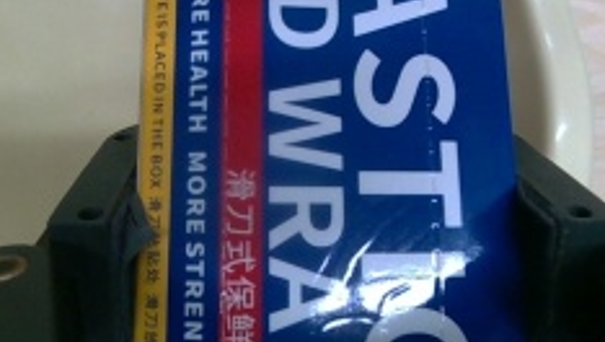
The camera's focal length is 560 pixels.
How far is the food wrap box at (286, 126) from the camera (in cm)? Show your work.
Actual size: about 5.4 cm
Edges: (140, 126), (508, 126)
Apparent size = 508 - 140 = 368 px
Depth = focal length * actual size / apparent size = 560 * 5.4 / 368 = 8.2 cm
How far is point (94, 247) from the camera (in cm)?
7.1
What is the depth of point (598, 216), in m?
0.073
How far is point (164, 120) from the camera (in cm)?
8.1
